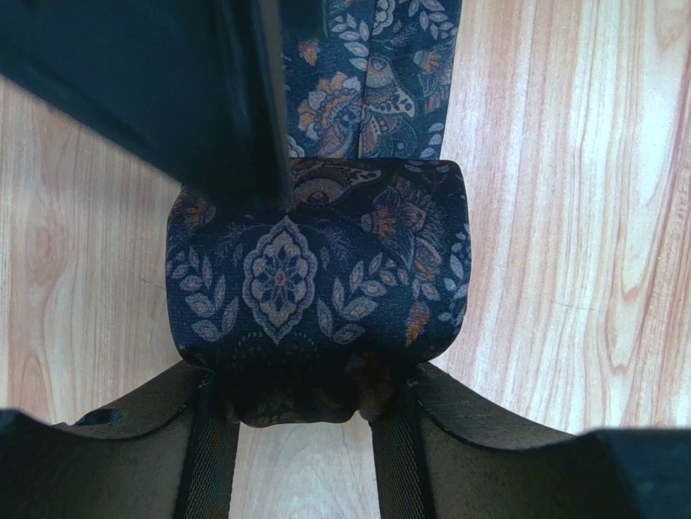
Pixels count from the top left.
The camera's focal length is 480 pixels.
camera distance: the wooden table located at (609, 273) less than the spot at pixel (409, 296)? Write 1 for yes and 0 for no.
0
